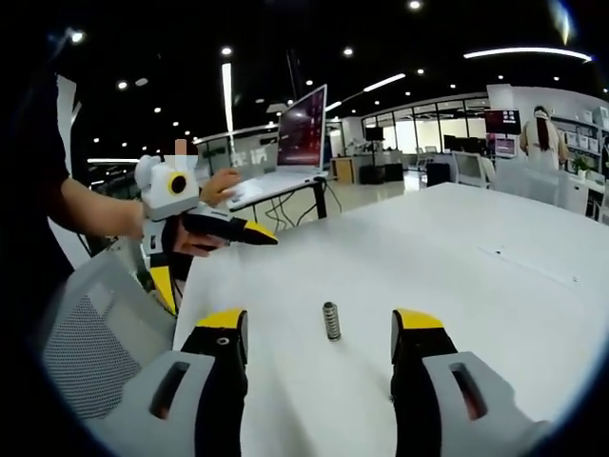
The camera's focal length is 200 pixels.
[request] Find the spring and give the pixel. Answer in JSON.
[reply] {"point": [332, 321]}
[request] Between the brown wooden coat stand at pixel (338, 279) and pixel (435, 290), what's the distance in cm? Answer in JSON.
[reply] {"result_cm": null}
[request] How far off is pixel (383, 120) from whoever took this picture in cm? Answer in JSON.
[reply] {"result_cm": 505}
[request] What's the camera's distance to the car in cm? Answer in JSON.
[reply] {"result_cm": null}
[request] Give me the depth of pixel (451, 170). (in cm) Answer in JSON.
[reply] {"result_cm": 356}
